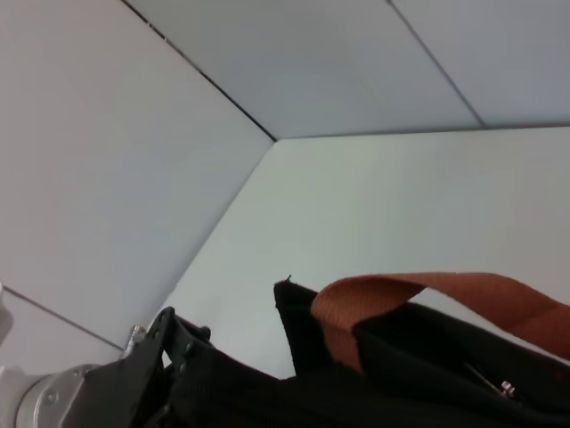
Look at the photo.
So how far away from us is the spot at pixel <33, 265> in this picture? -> 0.715 m.
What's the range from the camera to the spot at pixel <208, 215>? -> 0.840 m.
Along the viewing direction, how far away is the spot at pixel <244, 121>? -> 0.846 m.
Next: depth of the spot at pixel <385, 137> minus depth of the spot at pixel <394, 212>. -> 0.098 m.
